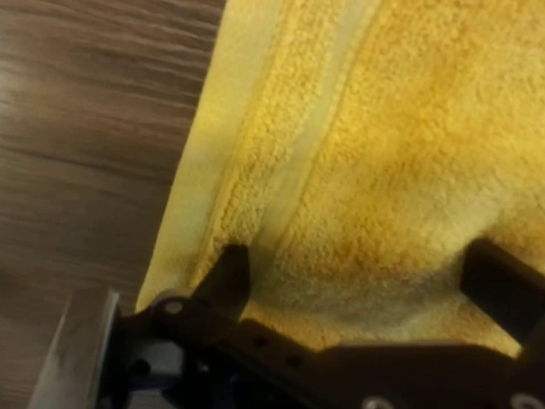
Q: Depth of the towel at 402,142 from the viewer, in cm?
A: Approx. 13.6cm.
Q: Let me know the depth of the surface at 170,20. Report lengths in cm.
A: Approx. 13.0cm.
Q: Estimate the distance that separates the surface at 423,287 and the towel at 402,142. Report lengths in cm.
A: Approx. 5.4cm.
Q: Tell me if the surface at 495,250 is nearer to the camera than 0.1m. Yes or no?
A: No.
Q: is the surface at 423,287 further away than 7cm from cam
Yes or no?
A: Yes.
